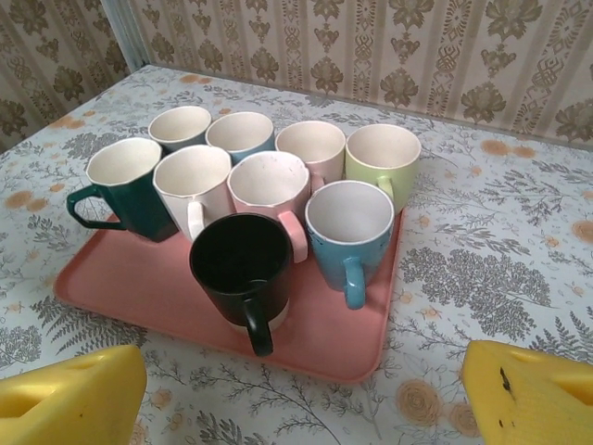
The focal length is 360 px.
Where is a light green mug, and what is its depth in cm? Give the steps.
Location: (382, 150)
Edges: (350, 136), (414, 179)
Apparent size = sqrt((414 - 350)^2 + (179 - 136)^2) = 77 px
Actual size ≈ 8.8 cm
Distance = focal length * actual size / apparent size = 360 * 8.8 / 77 = 41.1 cm
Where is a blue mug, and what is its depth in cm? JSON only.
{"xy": [244, 133], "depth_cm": 46.7}
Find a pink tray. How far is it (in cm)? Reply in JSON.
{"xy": [122, 277], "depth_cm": 42.8}
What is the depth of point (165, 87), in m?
0.76
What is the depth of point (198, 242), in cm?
32.5
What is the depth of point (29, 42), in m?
0.68
